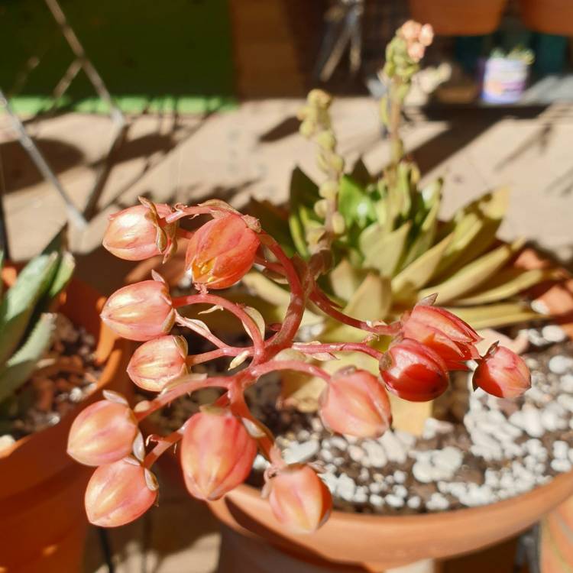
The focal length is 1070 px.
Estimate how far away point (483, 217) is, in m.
0.34
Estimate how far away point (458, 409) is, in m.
0.35
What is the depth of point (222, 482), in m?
0.18
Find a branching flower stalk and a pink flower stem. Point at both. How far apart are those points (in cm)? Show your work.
Branching flower stalk: at (267, 353), depth ≈ 19.0 cm
Pink flower stem: at (231, 309), depth ≈ 19.5 cm
Difference in the image plane ≈ 1.0 cm
Depth difference = 19.5 - 19.0 = 0.5 cm
Straight-line distance = √(difference in the image plane² + depth difference²) = √(1.0² + 0.5²) = 1.1 cm
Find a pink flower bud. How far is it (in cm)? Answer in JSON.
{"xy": [215, 454], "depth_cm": 17.6}
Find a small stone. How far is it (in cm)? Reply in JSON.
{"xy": [301, 451], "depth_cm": 32.7}
